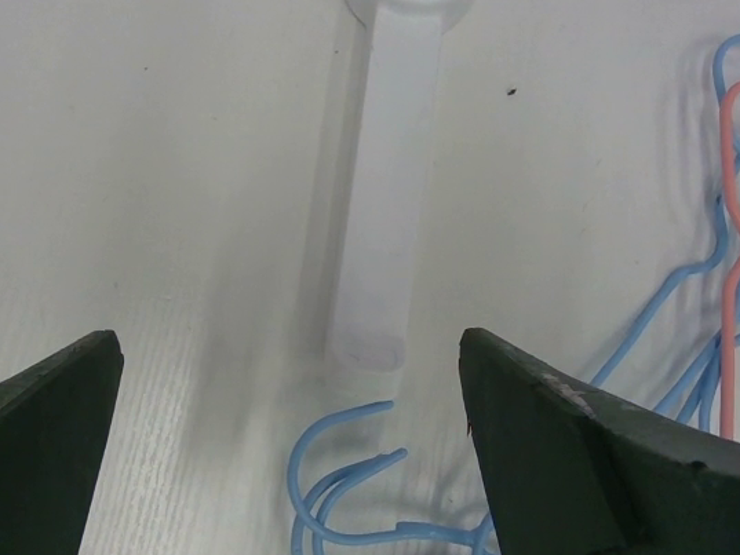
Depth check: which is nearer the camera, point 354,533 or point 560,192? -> point 354,533
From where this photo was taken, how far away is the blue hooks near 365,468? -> about 235mm
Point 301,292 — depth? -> about 246mm
